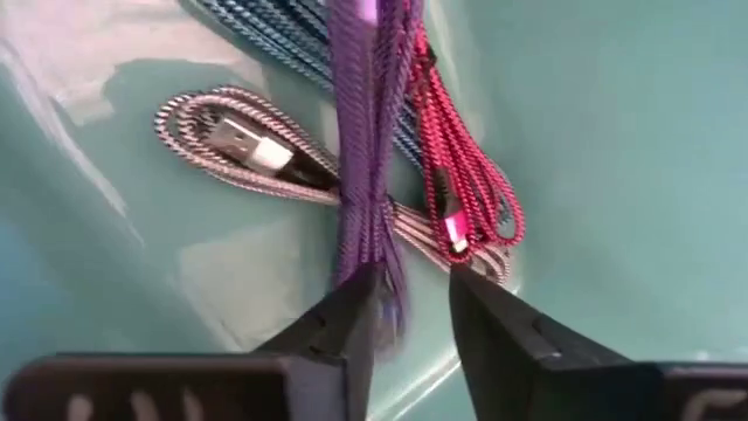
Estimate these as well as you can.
### If this photo were mirrored horizontally, would the grey lead located at (234, 139) appear to the right or left of the purple lead located at (364, 139)?
right

### Is the teal lead located at (275, 28)'s center x pixel coordinate less than the magenta lead located at (461, 176)'s?
yes

### If I put my fingers on the left side of the grey lead located at (234, 139), from the camera's view, are they between the grey lead located at (234, 139) and the magenta lead located at (461, 176)?
no

### A caption banner slides in from one edge of the photo. From which edge, bottom or top, must it come to cover the purple lead located at (364, 139) before the teal lead located at (275, 28)?
bottom

